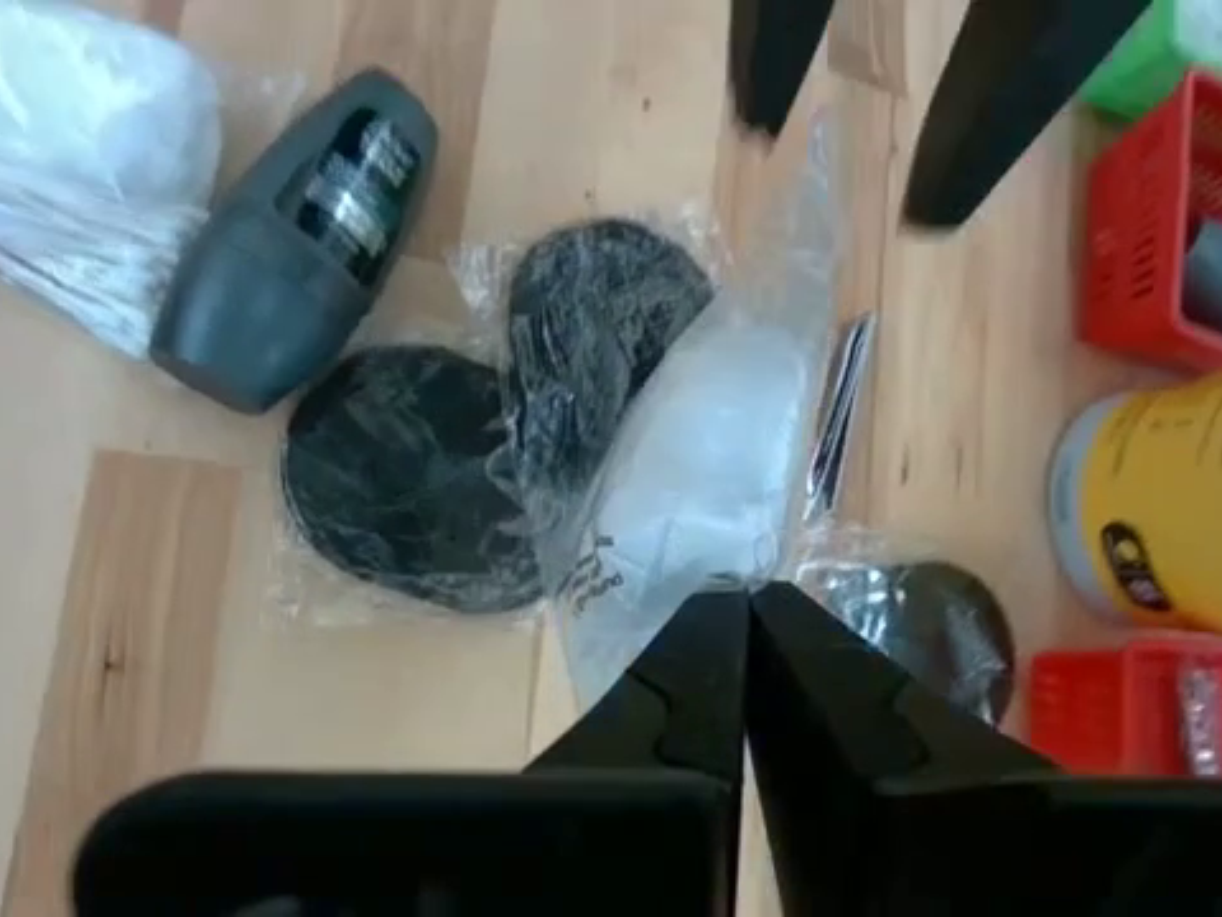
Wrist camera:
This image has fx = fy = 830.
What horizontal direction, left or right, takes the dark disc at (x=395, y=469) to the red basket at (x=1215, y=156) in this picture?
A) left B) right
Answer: B)
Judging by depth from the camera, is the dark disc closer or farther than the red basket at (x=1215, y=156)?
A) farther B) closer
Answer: B)
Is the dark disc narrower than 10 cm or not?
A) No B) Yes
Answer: B)
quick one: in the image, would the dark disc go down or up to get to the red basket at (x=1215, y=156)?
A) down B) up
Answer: B)
